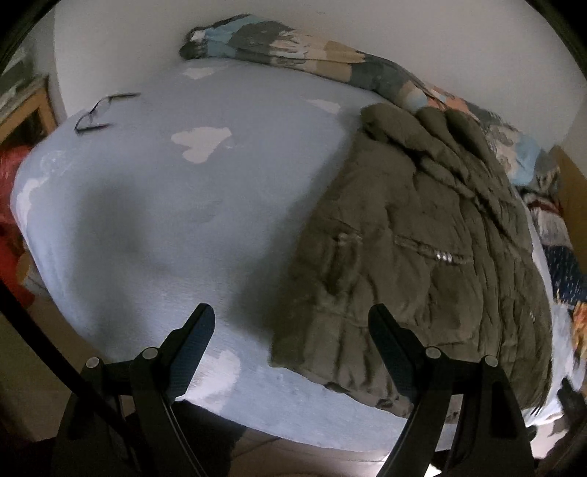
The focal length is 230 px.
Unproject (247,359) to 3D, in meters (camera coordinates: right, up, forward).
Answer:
(-0.035, -0.090, 0.161)

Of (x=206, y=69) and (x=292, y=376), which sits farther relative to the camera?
(x=206, y=69)

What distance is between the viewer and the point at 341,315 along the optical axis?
0.152 metres

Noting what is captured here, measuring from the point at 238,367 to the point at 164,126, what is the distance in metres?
0.357

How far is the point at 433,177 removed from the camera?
0.295 metres

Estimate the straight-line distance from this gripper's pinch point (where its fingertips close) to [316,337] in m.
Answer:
0.030

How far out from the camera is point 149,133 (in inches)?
10.72

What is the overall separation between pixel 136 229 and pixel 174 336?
16.9cm

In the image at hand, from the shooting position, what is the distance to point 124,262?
17.3 centimetres

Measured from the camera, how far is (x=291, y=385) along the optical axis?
0.158m

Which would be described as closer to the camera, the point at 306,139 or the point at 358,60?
the point at 306,139

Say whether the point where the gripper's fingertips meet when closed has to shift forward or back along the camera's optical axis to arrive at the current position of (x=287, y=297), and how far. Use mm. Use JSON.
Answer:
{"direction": "forward", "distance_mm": 35}

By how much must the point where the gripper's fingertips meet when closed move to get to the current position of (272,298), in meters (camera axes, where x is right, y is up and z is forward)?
(-0.017, -0.012, 0.061)

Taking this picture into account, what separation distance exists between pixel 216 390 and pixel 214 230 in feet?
0.483

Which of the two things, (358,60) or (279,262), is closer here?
(279,262)

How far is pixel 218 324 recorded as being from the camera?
0.170 meters

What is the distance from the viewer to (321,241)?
189mm

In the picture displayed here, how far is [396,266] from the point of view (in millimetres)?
188

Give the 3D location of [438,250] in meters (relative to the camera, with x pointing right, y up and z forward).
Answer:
(0.165, -0.006, 0.217)

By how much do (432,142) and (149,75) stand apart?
746 mm

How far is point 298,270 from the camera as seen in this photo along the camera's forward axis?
0.177 metres

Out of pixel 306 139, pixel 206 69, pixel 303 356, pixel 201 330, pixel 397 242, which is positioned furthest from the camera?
pixel 206 69

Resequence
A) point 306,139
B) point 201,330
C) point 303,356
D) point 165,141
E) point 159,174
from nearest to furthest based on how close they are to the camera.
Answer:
1. point 201,330
2. point 303,356
3. point 159,174
4. point 165,141
5. point 306,139

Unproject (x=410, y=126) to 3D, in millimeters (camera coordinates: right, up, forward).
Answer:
(200, 199, 305)

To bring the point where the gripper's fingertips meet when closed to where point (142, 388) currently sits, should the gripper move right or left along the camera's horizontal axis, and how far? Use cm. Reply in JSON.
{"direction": "left", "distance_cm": 4.7}

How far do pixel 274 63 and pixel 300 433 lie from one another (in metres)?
0.867

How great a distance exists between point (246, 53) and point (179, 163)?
60.6cm
